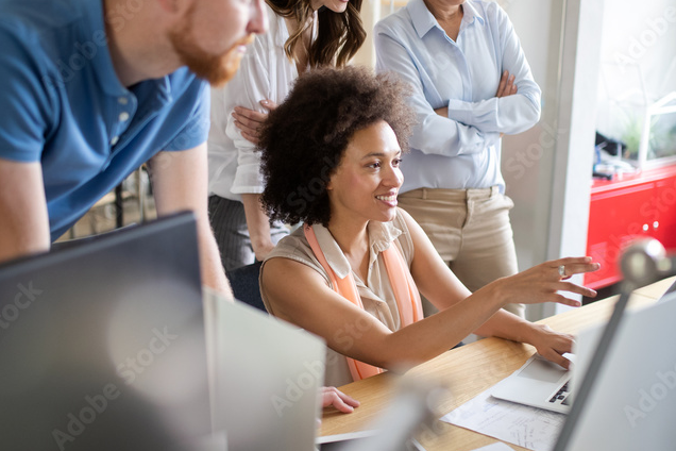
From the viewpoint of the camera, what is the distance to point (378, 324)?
5.53 feet

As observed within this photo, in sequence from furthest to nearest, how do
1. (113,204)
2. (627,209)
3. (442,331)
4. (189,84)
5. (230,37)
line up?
1. (627,209)
2. (113,204)
3. (442,331)
4. (189,84)
5. (230,37)

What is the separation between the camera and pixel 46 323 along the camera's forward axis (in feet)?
2.01

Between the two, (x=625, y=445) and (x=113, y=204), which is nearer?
(x=625, y=445)

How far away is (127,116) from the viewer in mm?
1182

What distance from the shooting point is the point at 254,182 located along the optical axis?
7.40 ft

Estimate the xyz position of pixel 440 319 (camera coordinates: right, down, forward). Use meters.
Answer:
(0.21, 0.19, 1.66)

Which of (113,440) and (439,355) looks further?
(439,355)

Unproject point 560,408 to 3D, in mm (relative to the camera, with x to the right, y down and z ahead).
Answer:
(407, 335, 1497)

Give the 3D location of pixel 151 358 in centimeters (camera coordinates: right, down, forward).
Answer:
(-15, 11, 69)

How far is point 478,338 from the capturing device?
2.10m

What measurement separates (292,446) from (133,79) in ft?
2.06

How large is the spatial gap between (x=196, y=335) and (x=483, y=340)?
120 centimetres

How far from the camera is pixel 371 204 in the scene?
1.82 meters

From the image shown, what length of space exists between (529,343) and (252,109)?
965 millimetres

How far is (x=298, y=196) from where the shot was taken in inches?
73.6

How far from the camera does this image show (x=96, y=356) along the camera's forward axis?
0.65 metres

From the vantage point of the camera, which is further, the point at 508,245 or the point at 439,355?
the point at 508,245

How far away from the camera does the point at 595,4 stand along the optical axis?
11.1ft

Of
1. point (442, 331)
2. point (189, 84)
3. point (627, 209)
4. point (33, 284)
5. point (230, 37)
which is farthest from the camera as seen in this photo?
point (627, 209)

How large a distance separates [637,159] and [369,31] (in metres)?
1.92

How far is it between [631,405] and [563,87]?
284 cm

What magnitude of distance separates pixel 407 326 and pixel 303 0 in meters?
0.96
